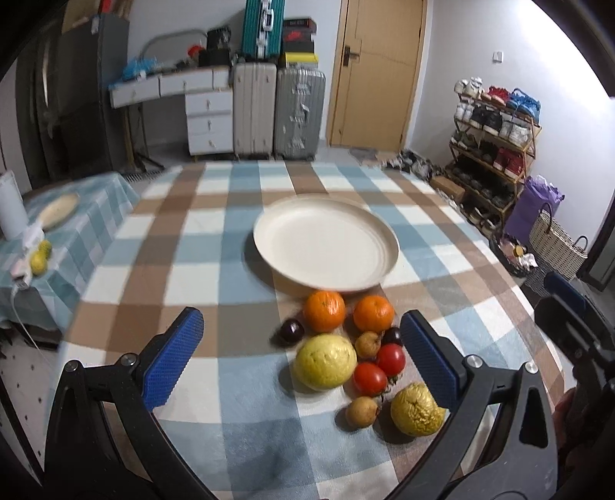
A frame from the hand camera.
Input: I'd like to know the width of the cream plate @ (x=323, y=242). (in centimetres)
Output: Around 19.8 cm.
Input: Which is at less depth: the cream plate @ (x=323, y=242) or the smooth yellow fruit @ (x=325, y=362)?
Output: The smooth yellow fruit.
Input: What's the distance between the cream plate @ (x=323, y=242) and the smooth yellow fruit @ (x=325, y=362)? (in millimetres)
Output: Around 200 mm.
